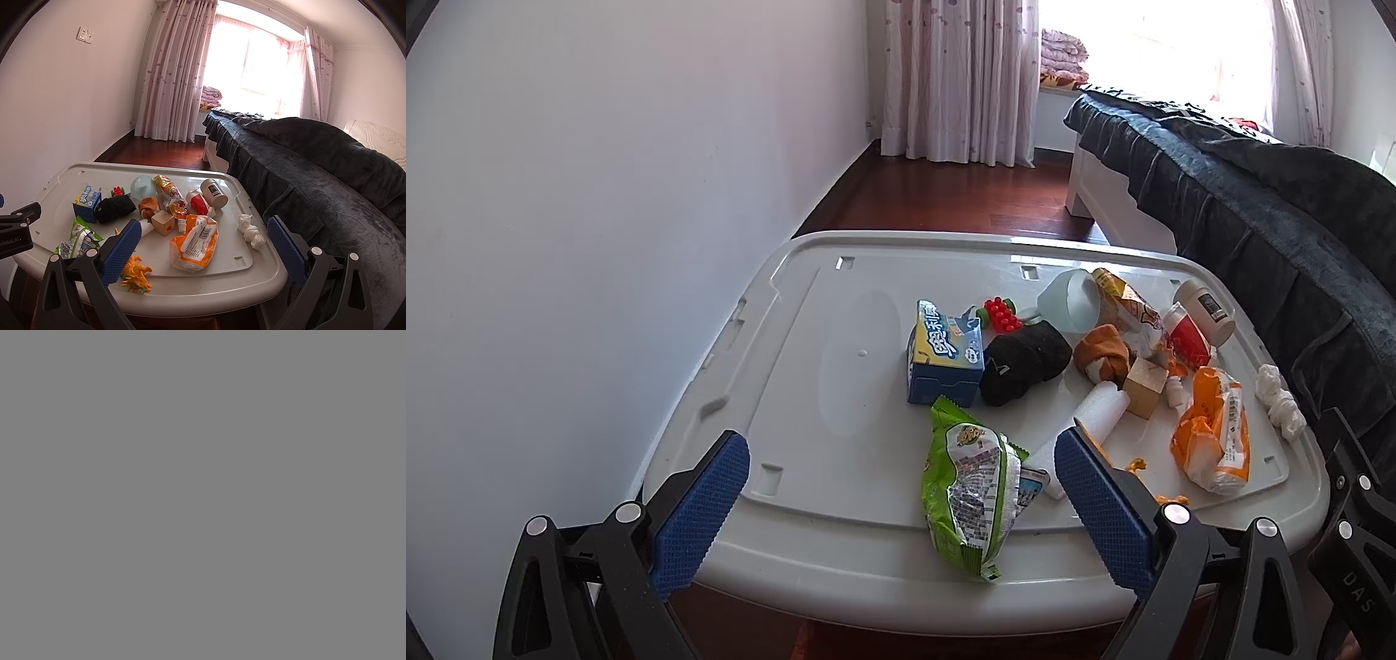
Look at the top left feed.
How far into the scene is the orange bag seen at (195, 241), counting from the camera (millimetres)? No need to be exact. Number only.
252
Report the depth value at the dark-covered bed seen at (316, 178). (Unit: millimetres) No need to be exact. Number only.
314
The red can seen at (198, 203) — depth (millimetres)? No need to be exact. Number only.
364
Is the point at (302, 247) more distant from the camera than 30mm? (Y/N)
Y
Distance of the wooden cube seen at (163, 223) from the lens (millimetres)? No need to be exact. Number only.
282
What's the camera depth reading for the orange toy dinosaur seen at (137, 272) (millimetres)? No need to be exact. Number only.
178
